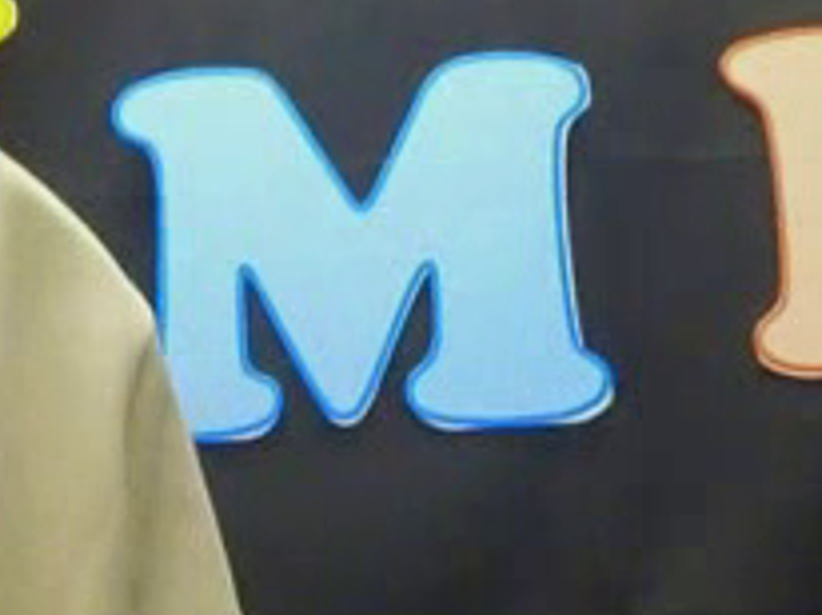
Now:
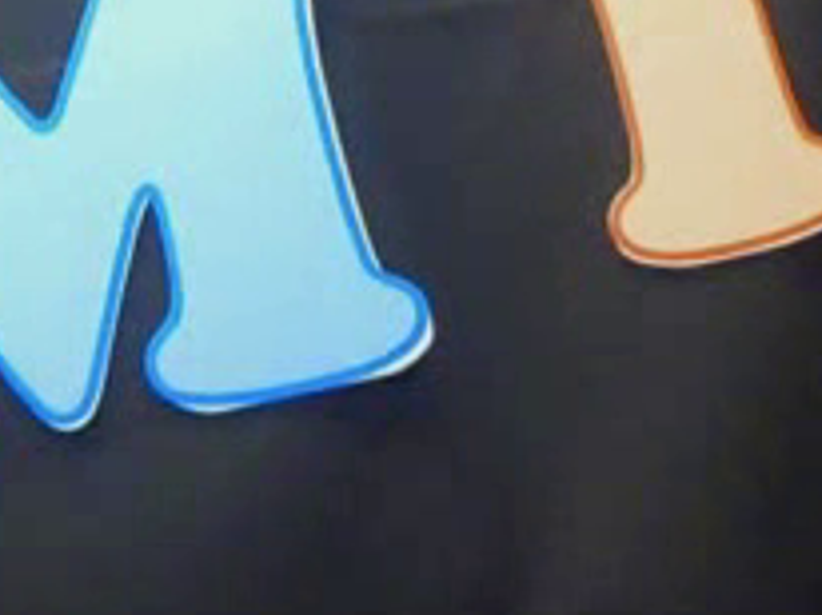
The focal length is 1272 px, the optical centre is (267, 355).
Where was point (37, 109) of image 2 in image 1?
[358, 194]
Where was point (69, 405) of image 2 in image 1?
[347, 408]
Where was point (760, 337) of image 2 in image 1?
out of view
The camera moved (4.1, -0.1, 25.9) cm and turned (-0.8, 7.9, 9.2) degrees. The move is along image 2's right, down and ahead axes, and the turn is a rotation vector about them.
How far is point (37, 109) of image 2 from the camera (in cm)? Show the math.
In image 1: (358, 194)
Lens distortion: too large to triangulate
Depth ≈ 65.4 cm
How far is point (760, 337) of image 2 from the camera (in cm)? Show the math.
In image 1: out of view, so can't triangulate
Depth ≈ 71.5 cm
